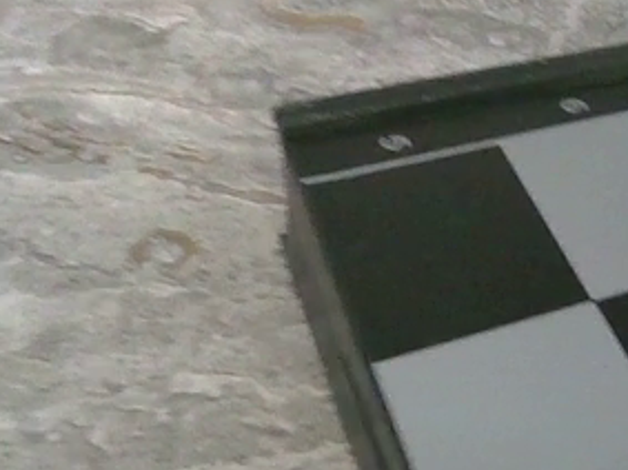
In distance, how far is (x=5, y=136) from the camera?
227 millimetres

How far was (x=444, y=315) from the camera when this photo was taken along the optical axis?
143mm

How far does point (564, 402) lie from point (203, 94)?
140mm

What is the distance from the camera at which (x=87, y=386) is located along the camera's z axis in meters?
0.18

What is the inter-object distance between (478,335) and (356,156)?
0.146ft

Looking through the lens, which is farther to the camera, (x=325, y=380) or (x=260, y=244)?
(x=260, y=244)

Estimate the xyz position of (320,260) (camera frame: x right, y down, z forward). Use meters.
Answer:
(0.002, 0.004, 0.154)

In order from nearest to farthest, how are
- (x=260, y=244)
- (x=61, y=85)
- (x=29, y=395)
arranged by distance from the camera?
(x=29, y=395) < (x=260, y=244) < (x=61, y=85)

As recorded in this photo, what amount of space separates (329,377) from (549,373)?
0.06 meters

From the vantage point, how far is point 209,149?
0.22m

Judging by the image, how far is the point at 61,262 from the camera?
0.20 meters

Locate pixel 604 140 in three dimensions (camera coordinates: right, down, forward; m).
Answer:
(0.058, -0.019, 0.168)

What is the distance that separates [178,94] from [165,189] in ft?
0.11

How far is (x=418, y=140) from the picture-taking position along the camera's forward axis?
0.17 meters

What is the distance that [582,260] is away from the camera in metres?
0.15

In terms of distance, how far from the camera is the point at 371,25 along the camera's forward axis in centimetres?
25.6

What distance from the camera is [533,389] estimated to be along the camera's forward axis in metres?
0.13

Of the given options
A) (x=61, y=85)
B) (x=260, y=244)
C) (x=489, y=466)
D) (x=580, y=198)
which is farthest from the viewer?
(x=61, y=85)

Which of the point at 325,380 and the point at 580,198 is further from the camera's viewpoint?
the point at 325,380

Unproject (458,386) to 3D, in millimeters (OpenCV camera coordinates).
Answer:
(23, 24, 134)

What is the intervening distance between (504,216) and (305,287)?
56 millimetres

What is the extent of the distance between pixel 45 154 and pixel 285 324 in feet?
0.26
